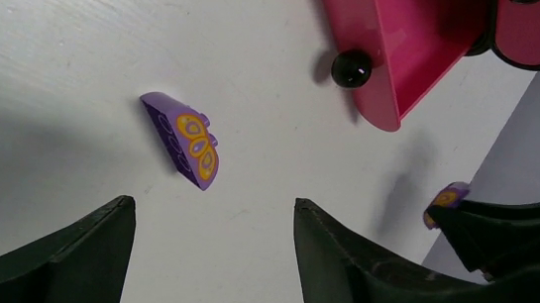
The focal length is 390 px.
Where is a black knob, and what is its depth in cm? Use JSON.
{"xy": [351, 68], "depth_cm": 29.3}
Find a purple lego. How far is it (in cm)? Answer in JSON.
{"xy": [181, 128], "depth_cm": 21.7}
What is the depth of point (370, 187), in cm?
46.2
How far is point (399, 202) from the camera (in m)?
0.537
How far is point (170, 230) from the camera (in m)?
0.289
